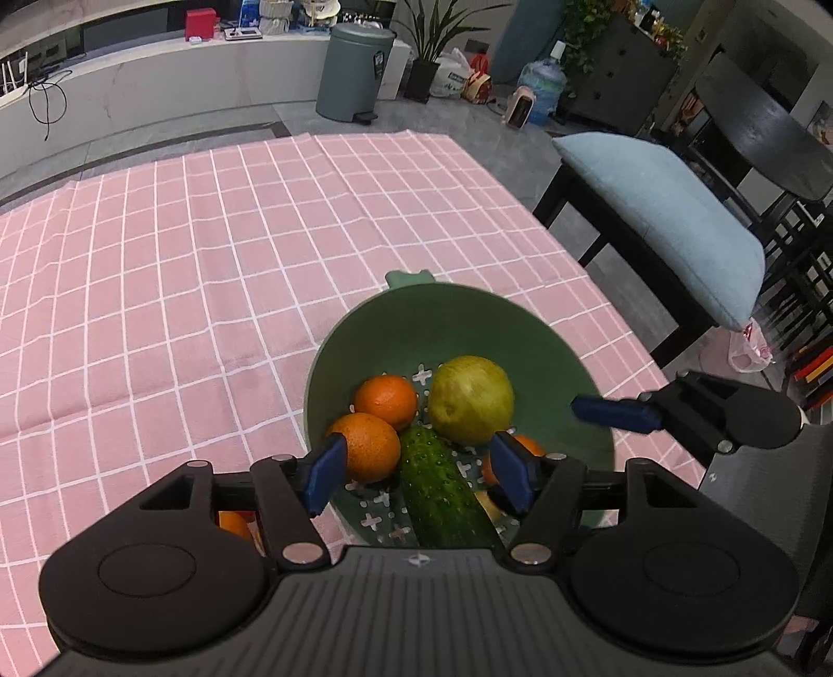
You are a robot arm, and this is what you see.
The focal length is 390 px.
### Does moving the cucumber to where the blue cushion at [672, 219] is mean moving it farther from the camera or closer to the camera?
Farther.

### Is the yellow-green pear less than 40 mm wide? (Y/N)
N.

### With the cucumber as reference, answer right or left: where is the blue cushion at [672, 219] in the image?
Right.

### Horizontally, relative to the green colander bowl at [469, 334], is the blue cushion at [672, 219] left or right in the picture?
Right.

### depth check: moving the cucumber to the green colander bowl at [469, 334], does it go closer to the camera or farther from it?
Farther.

### Left or right: which way does the yellow-green pear travel to reach the blue cushion at [672, 219] in this shot?
Right.

